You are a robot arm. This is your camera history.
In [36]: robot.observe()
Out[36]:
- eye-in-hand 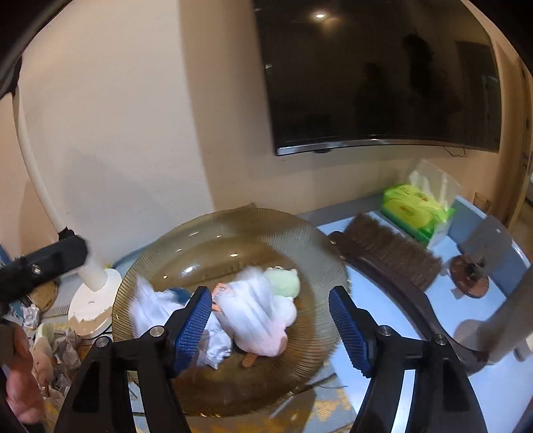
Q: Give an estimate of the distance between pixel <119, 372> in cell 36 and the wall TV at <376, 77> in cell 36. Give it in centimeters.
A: 37.9 centimetres.
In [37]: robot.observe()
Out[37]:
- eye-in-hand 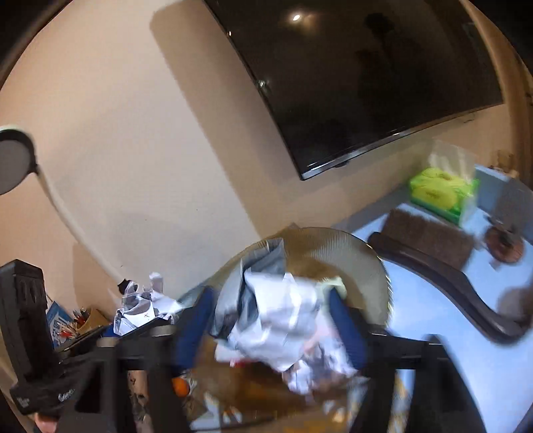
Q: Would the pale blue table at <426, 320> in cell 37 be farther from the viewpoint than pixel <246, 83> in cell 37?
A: Nope.
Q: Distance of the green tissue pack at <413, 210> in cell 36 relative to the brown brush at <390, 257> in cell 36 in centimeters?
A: 11.8 centimetres.
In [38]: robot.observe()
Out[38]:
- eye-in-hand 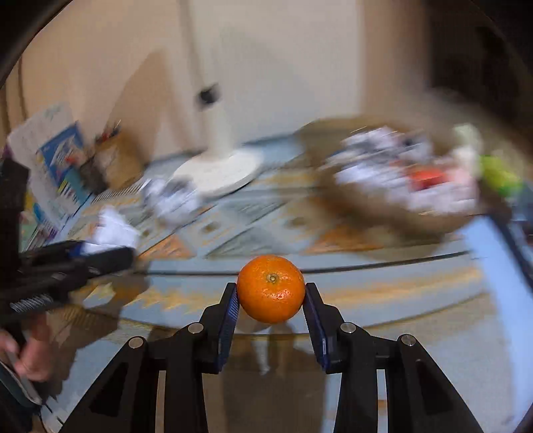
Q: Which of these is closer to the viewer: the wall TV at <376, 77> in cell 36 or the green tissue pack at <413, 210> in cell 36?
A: The wall TV.
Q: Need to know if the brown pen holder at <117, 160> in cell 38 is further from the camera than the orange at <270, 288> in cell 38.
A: Yep.
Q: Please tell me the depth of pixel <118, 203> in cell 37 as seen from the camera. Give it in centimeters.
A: 28.5 centimetres.
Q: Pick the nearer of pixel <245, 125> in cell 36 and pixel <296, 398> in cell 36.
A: Pixel <296, 398> in cell 36.
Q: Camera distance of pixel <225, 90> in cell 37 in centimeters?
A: 25.3 centimetres.
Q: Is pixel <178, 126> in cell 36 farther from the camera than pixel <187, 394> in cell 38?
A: Yep.
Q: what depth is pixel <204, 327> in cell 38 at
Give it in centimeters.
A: 7.5 centimetres.
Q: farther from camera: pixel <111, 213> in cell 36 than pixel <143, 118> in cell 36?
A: Yep.
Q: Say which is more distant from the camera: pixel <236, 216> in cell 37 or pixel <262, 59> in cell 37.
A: Pixel <236, 216> in cell 37.
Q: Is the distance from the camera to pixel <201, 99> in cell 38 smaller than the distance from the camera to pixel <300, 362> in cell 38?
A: Nope.
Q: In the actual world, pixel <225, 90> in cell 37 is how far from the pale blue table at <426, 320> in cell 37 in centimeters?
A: 42.3 centimetres.
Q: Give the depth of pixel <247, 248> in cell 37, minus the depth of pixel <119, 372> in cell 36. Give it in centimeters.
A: 33.4 centimetres.
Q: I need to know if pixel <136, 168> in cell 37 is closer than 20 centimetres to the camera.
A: Nope.
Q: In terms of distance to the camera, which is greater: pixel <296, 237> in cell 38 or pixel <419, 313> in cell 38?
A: Pixel <296, 237> in cell 38.
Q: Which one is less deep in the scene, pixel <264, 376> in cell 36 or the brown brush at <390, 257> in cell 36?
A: Pixel <264, 376> in cell 36.
